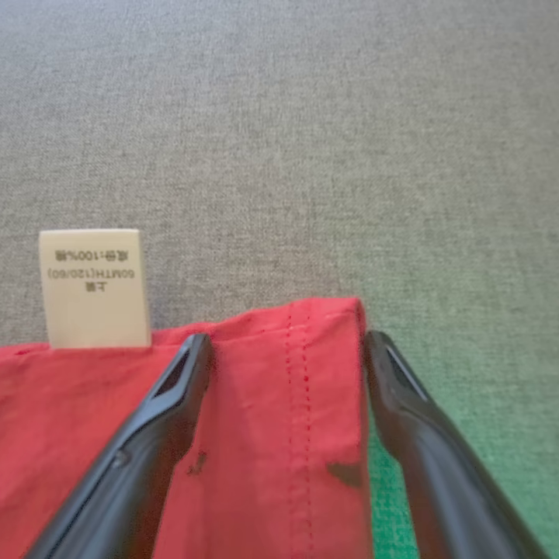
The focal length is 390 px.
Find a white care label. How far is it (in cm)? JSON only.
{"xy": [90, 257], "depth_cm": 10.2}
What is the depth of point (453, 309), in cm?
11.7
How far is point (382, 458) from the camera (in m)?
0.096
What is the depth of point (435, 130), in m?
0.140
